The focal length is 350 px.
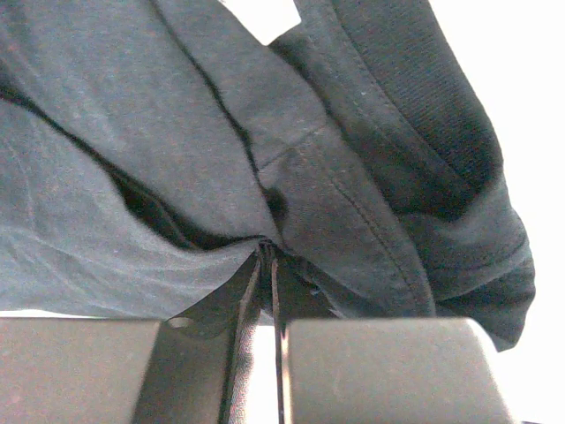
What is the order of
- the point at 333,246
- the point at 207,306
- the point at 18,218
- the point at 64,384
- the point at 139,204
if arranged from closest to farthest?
1. the point at 64,384
2. the point at 207,306
3. the point at 333,246
4. the point at 139,204
5. the point at 18,218

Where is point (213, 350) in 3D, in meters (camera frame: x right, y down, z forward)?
(-0.014, 0.026, 0.068)

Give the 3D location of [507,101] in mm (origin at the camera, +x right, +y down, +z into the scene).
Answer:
(54, -28, 83)

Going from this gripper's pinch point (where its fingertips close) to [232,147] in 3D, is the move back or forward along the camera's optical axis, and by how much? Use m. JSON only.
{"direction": "back", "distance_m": 0.047}

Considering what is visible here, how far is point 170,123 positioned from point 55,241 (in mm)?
126

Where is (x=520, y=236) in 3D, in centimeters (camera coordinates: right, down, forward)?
(6.5, 0.5, 9.4)

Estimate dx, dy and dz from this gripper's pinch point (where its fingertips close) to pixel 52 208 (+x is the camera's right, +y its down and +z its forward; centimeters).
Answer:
(-10.4, -2.1, 1.4)

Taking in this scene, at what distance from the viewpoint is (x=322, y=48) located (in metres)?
0.08

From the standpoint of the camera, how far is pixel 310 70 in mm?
86

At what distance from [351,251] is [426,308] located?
0.03 meters

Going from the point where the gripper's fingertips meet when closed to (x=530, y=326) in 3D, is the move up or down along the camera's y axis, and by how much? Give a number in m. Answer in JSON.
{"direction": "down", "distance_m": 0.026}

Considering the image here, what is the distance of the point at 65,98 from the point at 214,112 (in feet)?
0.18

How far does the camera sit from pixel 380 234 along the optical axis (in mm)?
101

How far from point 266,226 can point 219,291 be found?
3.1 cm

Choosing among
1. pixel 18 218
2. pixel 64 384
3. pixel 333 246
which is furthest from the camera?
pixel 18 218

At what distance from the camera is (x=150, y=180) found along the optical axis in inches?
4.92

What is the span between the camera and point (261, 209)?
0.375 feet

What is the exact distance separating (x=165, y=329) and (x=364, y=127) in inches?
2.82

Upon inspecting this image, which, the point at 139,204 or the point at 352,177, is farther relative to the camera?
the point at 139,204

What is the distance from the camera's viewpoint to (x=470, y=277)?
10.4cm

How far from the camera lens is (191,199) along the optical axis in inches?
4.89

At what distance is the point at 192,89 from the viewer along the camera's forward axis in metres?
0.10

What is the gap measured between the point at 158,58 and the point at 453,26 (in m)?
0.07

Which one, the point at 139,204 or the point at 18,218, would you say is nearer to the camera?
the point at 139,204

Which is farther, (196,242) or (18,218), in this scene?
(18,218)

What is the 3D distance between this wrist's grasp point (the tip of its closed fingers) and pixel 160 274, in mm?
60

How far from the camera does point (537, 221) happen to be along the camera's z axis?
0.10 meters
